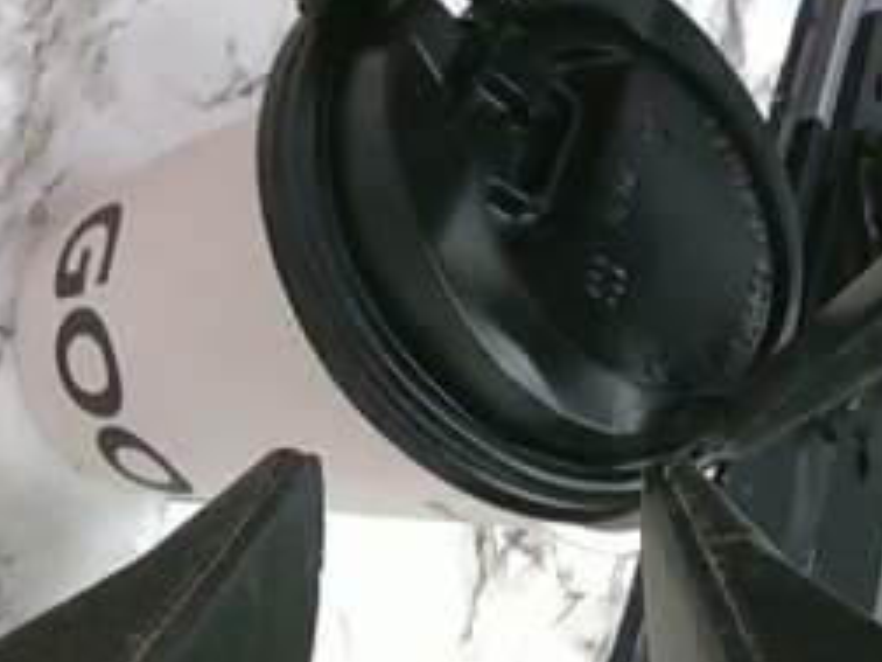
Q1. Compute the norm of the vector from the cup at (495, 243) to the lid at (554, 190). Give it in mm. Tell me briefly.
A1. The distance separating the cup at (495, 243) and the lid at (554, 190) is roughly 15 millimeters.

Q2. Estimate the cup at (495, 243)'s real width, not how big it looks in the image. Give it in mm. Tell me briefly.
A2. The cup at (495, 243) has a width of 73 millimeters.

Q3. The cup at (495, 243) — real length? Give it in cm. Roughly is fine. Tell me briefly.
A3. The object referred to as the cup at (495, 243) is roughly 11 centimeters long.

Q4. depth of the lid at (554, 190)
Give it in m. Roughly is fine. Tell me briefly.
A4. The z-distance from the camera to the lid at (554, 190) is 0.19 meters.

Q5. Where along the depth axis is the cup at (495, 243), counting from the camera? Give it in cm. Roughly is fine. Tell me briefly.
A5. The cup at (495, 243) is at a depth of 18 centimeters.

